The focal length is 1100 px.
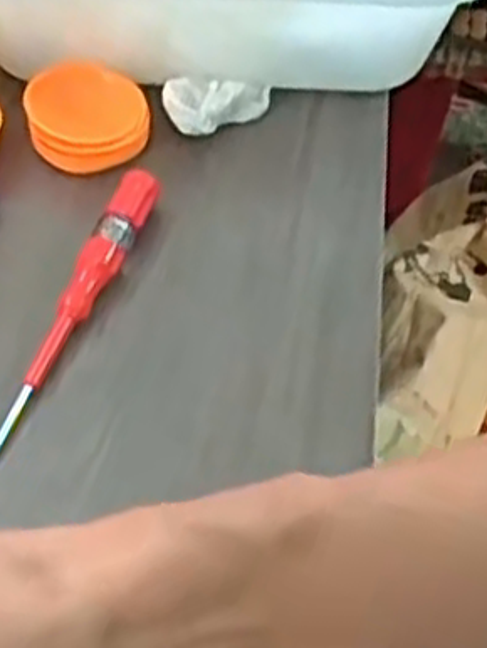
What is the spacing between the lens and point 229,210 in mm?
521

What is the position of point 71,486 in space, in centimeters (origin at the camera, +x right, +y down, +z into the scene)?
(-6.6, 6.1, 42.3)

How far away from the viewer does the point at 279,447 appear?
439 millimetres

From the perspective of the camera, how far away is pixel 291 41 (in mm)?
516

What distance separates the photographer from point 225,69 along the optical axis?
1.771ft

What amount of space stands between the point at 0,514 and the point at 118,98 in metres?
0.22

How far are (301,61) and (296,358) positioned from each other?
0.521 ft

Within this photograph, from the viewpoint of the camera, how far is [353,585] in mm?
284

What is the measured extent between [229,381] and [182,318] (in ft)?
0.12

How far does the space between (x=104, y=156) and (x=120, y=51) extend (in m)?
0.05

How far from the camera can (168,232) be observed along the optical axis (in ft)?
1.66

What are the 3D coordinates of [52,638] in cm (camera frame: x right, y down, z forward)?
(-4.0, 6.5, 23.2)

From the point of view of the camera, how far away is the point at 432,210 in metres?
0.80

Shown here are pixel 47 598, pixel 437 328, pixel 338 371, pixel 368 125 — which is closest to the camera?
pixel 47 598

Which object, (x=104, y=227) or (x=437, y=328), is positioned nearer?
(x=104, y=227)

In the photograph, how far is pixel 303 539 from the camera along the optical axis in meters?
0.27

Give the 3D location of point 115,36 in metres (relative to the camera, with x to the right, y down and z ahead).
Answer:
(-0.062, -0.138, 0.519)

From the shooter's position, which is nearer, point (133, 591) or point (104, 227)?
point (133, 591)

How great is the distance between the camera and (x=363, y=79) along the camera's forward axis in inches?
21.29

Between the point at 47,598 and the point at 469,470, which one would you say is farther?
the point at 469,470

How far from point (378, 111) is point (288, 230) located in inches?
3.53

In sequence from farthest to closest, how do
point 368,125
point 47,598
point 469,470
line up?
point 368,125 > point 469,470 > point 47,598

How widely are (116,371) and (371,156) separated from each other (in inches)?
6.72
